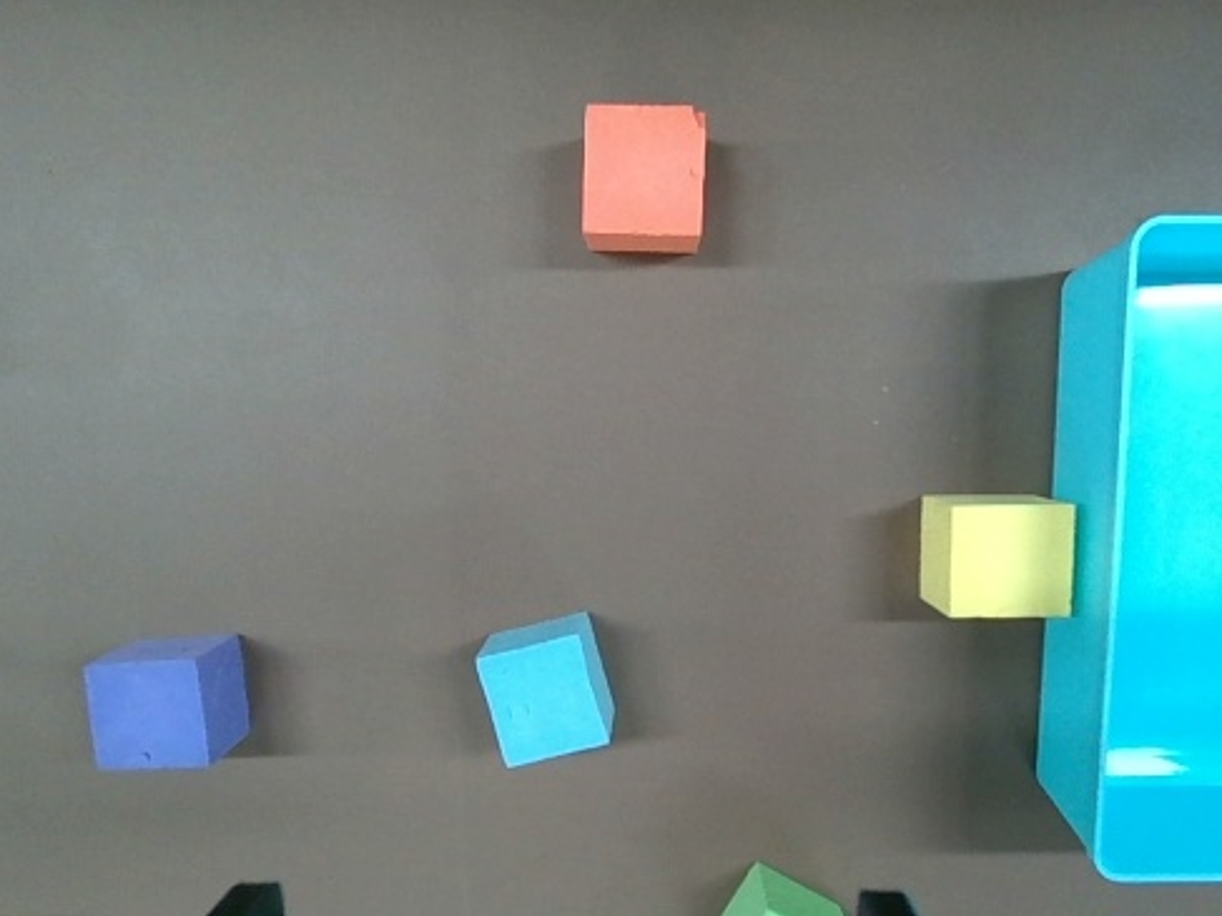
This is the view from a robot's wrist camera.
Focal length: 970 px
Question: With the camera looking straight north, which compass direction, east or west, leads from the orange block near (646,151) toward the blue block near (166,698)?
A) west B) east
Answer: A)

Question: Seen from the camera, in which direction would pushing the orange block near (646,151) sideways first bring it nearer to the blue block near (166,698): right or left?
A) left B) right
Answer: A)

